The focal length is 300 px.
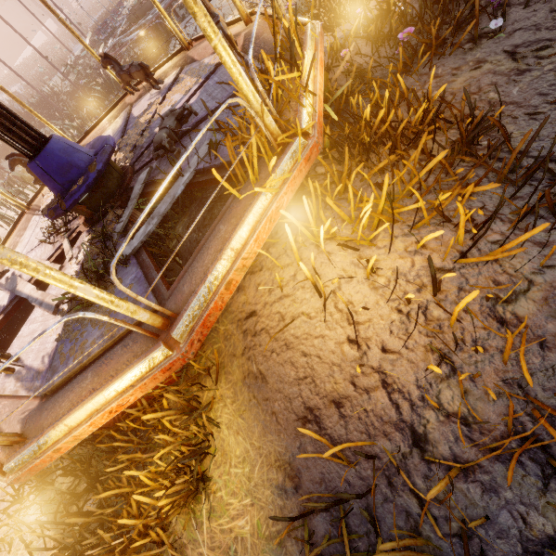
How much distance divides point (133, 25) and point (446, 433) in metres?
25.5

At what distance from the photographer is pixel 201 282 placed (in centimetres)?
232

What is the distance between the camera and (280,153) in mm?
2702

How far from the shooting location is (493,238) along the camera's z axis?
2063 millimetres

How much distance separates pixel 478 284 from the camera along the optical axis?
6.24 feet

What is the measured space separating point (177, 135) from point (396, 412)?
425 centimetres

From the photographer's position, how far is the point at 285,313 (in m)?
2.43

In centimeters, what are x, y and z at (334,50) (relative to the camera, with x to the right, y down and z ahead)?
(90, -363, 477)

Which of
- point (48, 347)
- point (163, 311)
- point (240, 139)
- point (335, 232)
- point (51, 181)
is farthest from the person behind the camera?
point (51, 181)

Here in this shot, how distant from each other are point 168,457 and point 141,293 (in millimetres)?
1743

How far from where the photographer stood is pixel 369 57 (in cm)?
431

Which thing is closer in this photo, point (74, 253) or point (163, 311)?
point (163, 311)

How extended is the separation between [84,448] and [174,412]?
7.56ft

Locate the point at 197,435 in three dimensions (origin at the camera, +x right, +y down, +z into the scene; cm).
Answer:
(-78, 153, 287)

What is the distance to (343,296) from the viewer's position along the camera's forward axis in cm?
222

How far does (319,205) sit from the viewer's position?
275 cm

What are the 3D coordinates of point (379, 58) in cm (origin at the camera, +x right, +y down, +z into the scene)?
(149, -323, 441)

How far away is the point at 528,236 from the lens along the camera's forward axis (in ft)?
5.43

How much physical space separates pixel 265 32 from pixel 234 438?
525 cm

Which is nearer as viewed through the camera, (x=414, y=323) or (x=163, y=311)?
(x=414, y=323)

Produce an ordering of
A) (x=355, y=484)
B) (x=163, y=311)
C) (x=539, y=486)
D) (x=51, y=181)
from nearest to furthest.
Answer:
(x=539, y=486) < (x=355, y=484) < (x=163, y=311) < (x=51, y=181)

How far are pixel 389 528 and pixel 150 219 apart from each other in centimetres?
364

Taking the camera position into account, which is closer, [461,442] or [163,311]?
[461,442]
